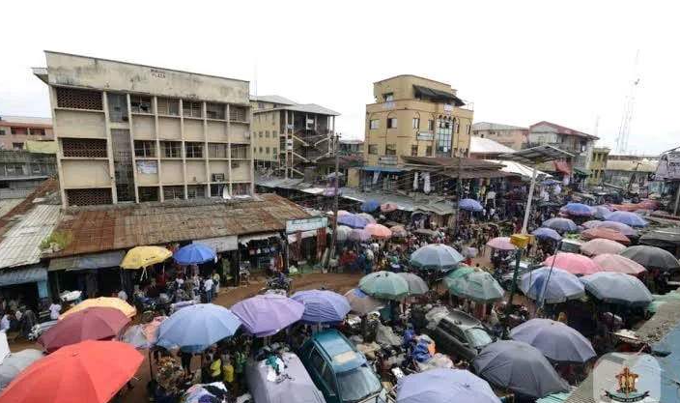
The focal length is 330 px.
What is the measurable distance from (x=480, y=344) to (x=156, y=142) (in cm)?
1940

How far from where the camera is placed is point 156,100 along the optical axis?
19259 millimetres

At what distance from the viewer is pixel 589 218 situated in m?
28.9

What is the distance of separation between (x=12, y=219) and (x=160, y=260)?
1090cm

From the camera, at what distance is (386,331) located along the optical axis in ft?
35.6

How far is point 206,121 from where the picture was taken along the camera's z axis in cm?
2092

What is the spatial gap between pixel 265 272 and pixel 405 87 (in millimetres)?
26588

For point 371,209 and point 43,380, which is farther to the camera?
point 371,209

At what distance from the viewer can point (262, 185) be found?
4129 cm

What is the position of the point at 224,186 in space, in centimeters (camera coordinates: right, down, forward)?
(-788, -106, 2256)

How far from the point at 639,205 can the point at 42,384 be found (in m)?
43.1

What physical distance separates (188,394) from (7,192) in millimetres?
44534

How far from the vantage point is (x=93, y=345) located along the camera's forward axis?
6856mm

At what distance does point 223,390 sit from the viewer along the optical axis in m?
7.56

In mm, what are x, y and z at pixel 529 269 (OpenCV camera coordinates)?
(8898, 3166, 15376)

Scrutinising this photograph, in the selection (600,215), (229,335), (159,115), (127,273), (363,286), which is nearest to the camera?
(229,335)

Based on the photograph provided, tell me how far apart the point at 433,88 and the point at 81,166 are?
34.1 m

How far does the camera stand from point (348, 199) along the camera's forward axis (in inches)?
1236

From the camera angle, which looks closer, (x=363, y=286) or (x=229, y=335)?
(x=229, y=335)

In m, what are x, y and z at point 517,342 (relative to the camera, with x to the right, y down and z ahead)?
(4.28, 3.41, 7.93)

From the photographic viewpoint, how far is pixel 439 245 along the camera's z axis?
48.8 ft

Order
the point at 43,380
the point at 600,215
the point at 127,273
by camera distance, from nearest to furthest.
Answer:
1. the point at 43,380
2. the point at 127,273
3. the point at 600,215

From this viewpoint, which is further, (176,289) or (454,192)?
(454,192)
